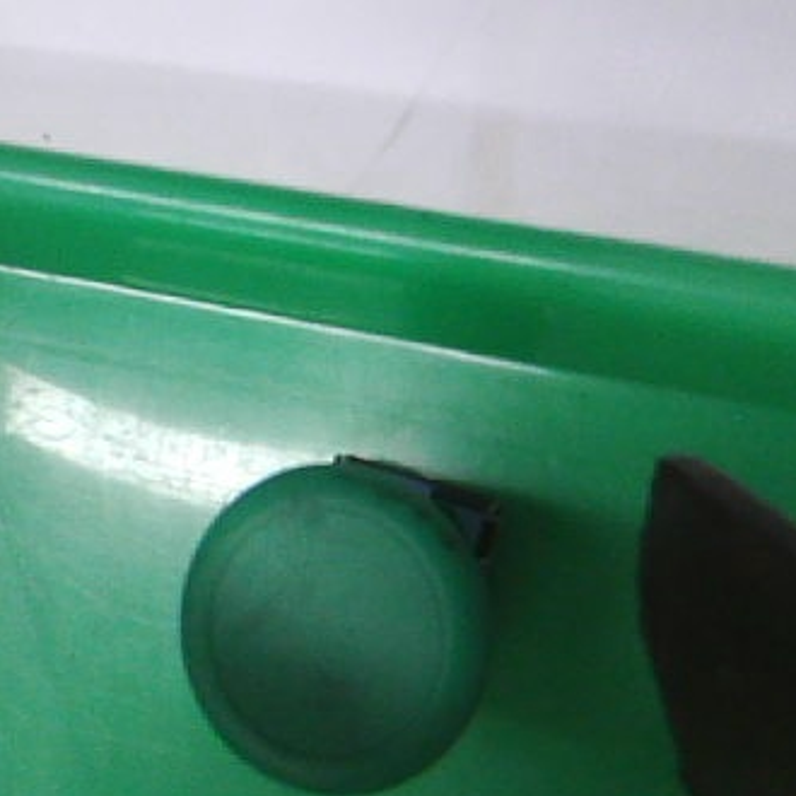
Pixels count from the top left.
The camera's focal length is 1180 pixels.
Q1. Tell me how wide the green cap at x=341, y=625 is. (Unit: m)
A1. 0.038

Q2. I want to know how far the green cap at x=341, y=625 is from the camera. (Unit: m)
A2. 0.145

